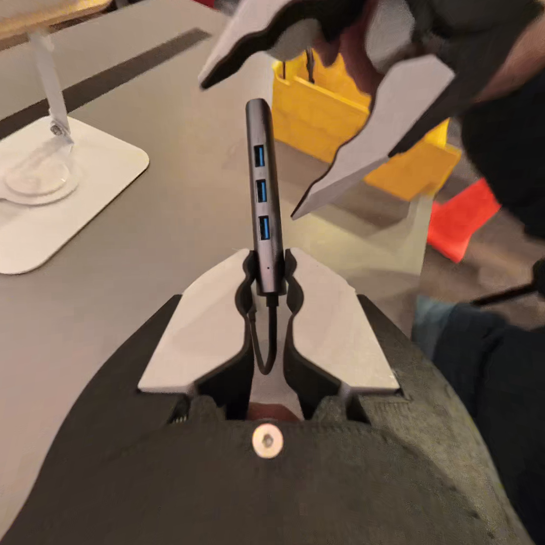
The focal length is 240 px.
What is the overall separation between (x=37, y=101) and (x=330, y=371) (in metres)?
0.549

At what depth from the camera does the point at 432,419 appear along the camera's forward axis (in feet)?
0.186

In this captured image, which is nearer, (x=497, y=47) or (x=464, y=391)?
(x=497, y=47)

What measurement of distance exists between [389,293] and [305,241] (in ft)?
0.427

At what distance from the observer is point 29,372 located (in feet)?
0.697

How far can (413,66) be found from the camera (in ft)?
0.375

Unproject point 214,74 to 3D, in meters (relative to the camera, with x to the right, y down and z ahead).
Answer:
(-0.035, -0.117, 0.144)

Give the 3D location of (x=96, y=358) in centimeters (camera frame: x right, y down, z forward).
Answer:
(-16.6, 8.0, 22.8)

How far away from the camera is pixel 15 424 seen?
0.195 m

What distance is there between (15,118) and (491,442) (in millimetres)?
680

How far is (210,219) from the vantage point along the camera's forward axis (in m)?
0.325

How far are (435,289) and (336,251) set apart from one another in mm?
1185

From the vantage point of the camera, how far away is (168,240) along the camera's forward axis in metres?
0.299

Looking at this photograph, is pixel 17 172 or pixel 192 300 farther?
pixel 17 172

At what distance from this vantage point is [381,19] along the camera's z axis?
0.402 feet

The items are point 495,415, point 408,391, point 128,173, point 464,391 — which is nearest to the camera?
point 408,391

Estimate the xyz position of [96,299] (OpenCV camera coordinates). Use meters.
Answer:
(-0.183, 0.028, 0.251)

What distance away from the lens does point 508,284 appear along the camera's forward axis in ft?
4.533

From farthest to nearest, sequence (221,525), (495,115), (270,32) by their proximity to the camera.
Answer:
1. (495,115)
2. (270,32)
3. (221,525)

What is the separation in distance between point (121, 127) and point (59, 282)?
10.29 inches

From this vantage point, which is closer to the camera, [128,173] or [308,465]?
[308,465]

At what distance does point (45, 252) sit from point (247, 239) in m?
0.221

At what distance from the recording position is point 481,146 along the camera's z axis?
0.219 metres
